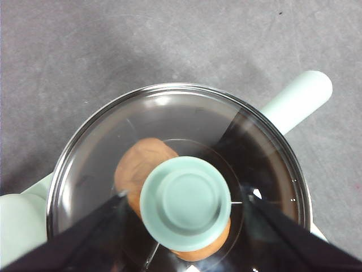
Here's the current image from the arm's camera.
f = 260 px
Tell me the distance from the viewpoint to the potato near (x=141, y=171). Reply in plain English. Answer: The distance from the camera to the potato near (x=141, y=171) is 16.7 cm.
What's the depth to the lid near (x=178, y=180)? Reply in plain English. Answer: From the look of it, the lid near (x=178, y=180) is 11.9 cm from the camera.
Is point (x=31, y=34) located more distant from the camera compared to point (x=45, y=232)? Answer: Yep.
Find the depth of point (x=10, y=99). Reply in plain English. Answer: The range from the camera to point (x=10, y=99) is 31.7 cm.
